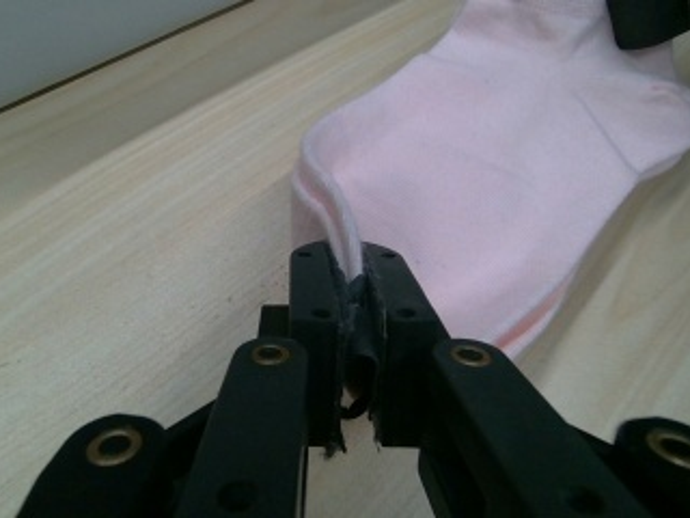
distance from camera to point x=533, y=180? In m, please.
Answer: I'd estimate 0.153 m.
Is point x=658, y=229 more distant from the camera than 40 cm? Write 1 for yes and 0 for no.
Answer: 0
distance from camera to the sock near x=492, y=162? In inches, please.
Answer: It's roughly 6.1 in from the lens.
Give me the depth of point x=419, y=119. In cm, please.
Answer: 16.0 cm.
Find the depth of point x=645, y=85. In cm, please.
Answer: Somewhere near 17.6 cm.
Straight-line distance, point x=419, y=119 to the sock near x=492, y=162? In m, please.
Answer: About 0.028 m, straight-line.
